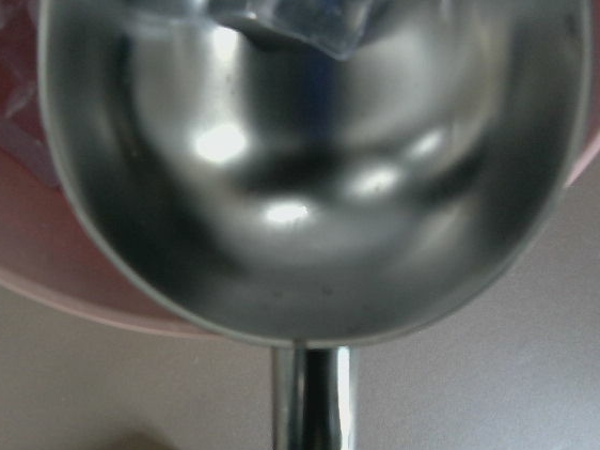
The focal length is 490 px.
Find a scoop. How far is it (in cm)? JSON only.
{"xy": [312, 203], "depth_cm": 10.7}
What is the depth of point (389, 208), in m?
0.105
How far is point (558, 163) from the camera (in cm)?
9.6
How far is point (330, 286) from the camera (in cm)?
9.8
